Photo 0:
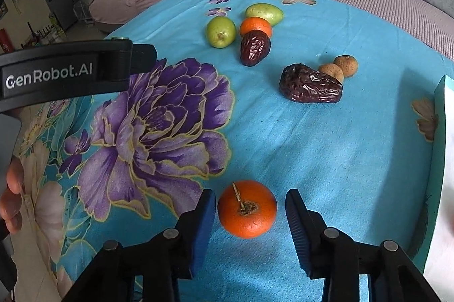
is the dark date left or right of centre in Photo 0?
Right

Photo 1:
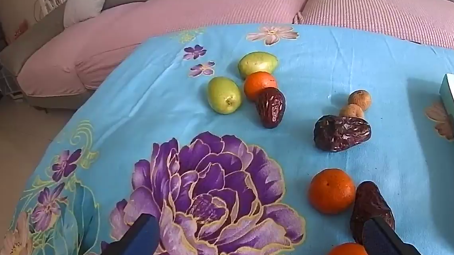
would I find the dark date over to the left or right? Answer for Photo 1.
Right

